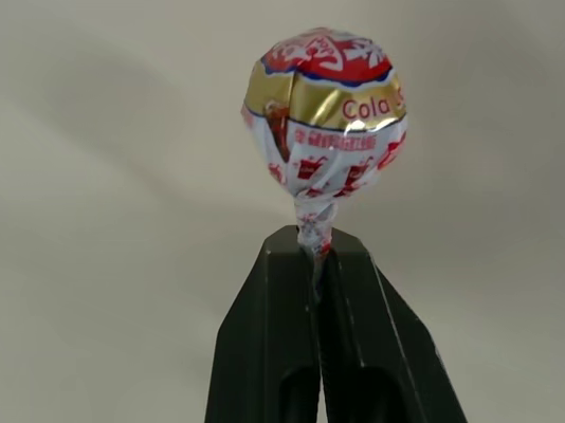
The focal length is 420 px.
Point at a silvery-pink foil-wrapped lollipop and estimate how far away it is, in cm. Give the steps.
Pixel: (327, 124)
Edge pixels: (266, 162), (403, 100)
Size in pixels = sqrt((403 - 266)**2 + (162 - 100)**2) = 150 px
Actual size ~ 2.5 cm
Depth = focal length * actual size / size in pixels = 420 * 2.5 / 150 = 7.0 cm
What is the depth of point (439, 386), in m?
0.059
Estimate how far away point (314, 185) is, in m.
0.070
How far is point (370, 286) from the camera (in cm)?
7.1
